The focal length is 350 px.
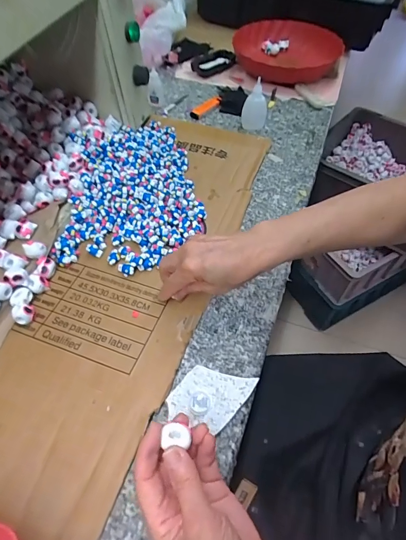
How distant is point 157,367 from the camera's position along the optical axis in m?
0.376

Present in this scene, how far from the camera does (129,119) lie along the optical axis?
60.2 cm

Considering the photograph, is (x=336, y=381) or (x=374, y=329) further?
(x=374, y=329)

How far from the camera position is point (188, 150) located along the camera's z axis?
617 millimetres

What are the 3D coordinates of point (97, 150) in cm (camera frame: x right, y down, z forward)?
(-15.8, -17.9, 52.2)

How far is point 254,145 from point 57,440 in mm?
535

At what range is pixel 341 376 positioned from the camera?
501mm

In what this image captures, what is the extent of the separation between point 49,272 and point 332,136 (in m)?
0.958

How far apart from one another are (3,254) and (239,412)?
33.7 centimetres

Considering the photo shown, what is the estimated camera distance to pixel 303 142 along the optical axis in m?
0.639

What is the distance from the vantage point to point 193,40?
34.52 inches

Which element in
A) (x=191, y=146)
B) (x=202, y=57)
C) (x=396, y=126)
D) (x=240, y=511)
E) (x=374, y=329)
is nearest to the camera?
(x=240, y=511)

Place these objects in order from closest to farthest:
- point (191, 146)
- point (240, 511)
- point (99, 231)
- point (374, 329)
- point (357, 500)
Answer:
point (240, 511) → point (357, 500) → point (99, 231) → point (191, 146) → point (374, 329)

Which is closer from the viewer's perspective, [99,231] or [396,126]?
[99,231]

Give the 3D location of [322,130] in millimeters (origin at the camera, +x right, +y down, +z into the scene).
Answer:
(226, -265, 659)

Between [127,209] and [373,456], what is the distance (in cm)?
41.3

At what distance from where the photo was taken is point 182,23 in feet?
2.729

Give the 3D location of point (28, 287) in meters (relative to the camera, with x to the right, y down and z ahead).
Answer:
(-0.212, 0.022, 0.421)

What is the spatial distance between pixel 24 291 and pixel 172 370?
0.203 m

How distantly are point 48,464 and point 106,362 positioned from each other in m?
0.105

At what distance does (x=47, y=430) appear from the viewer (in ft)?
1.121

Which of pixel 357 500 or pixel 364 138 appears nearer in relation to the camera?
pixel 357 500

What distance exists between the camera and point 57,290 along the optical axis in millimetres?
438
